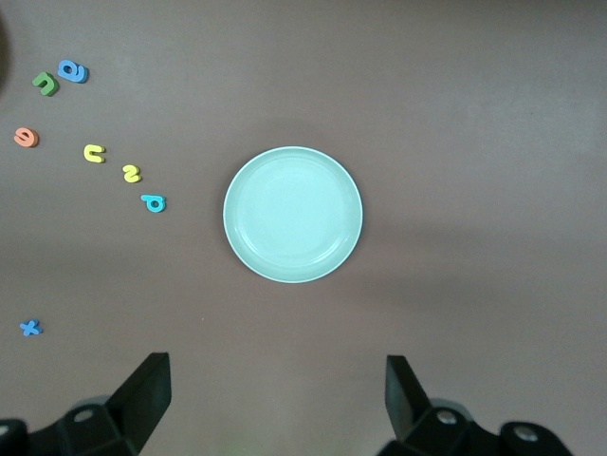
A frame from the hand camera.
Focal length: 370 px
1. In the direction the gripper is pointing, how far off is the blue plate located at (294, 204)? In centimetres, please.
About 38.3cm
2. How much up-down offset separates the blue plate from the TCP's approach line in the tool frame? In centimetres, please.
Up by 5.2cm
